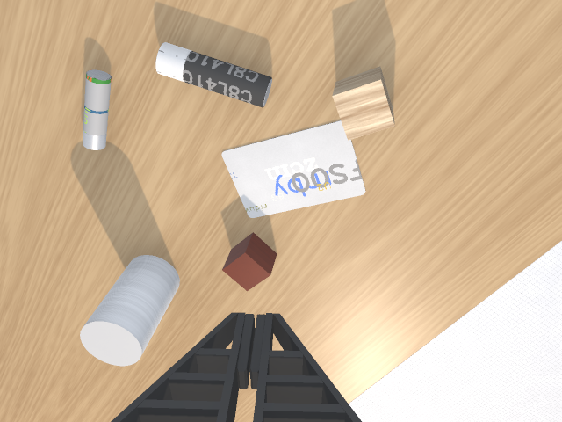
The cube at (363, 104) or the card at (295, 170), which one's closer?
the cube
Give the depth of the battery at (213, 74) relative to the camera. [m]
~0.259 metres
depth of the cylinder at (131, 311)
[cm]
~31.6 centimetres
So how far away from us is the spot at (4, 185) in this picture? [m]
~0.352 metres
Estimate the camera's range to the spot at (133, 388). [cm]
~46.4 centimetres
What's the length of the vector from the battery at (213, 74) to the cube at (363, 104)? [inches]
~3.4 inches
